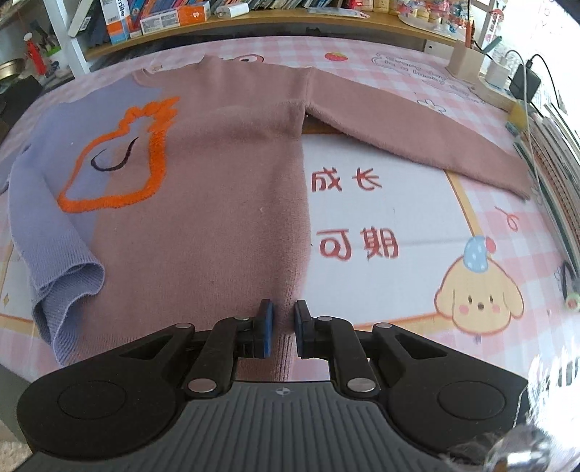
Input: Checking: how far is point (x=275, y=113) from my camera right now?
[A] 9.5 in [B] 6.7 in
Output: A
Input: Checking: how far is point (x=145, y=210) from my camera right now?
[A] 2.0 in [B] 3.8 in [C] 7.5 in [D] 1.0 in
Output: C
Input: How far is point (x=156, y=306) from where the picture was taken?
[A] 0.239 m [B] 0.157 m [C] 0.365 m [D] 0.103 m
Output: B
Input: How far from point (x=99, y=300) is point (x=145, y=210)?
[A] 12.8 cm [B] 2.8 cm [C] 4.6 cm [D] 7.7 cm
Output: D
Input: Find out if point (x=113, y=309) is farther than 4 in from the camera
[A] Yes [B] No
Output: A
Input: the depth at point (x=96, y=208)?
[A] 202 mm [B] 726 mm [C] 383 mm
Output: A
